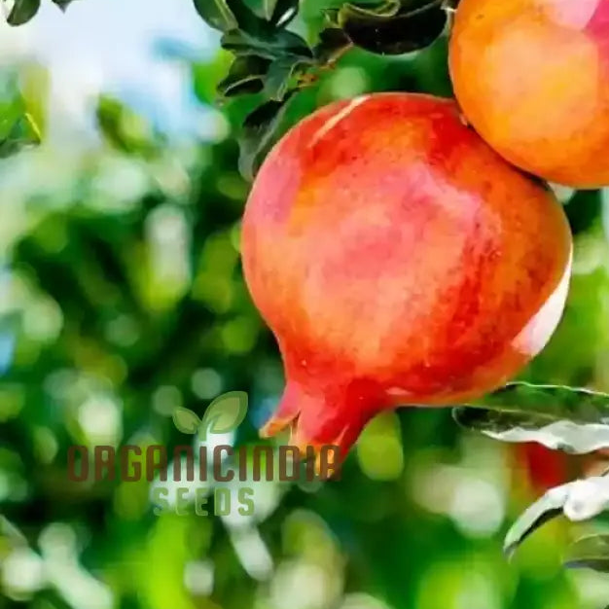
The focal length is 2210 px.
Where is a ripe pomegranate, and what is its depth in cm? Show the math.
Location: (397, 263)
Endpoints: (341, 447), (447, 102)
Apparent size = sqrt((447 - 341)^2 + (447 - 102)^2) = 361 px
Real size: about 8.8 cm
Distance from the camera = focal length * real size / apparent size = 2210 * 8.8 / 361 = 53.9 cm
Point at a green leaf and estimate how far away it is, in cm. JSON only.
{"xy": [568, 418], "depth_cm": 59.2}
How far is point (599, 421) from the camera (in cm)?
59.0
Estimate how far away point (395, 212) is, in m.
0.534
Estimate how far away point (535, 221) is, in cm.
54.5
